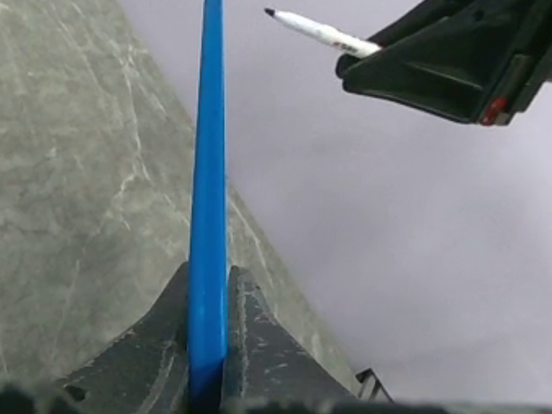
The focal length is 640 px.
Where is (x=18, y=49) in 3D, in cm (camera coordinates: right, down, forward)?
(-22.2, -13.6, 54.3)

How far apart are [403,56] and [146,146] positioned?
0.353m

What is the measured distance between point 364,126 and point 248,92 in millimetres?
153

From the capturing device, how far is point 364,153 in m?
0.776

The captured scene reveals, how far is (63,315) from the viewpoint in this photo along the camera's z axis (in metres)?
0.413

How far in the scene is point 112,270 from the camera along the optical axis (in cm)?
48.4

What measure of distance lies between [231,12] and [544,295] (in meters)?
0.502

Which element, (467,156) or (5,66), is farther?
(467,156)

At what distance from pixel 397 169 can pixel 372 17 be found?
180mm

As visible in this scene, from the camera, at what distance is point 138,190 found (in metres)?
0.583

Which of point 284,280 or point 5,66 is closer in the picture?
point 5,66

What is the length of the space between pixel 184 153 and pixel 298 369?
2.102 ft

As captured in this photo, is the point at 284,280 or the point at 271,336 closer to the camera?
the point at 271,336

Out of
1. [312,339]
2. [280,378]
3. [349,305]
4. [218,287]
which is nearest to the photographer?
[280,378]

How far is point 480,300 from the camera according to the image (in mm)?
761

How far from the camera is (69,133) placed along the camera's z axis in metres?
0.538

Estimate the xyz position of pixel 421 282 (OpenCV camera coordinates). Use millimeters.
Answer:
(174, 90, 777)

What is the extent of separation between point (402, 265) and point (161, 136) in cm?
32.6

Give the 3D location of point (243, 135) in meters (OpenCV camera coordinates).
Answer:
(-0.042, -0.091, 0.814)

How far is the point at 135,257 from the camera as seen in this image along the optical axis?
1.703ft

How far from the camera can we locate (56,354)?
0.389 metres

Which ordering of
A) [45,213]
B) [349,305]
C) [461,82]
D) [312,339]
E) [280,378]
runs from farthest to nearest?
1. [349,305]
2. [312,339]
3. [45,213]
4. [461,82]
5. [280,378]

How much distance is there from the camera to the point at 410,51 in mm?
355
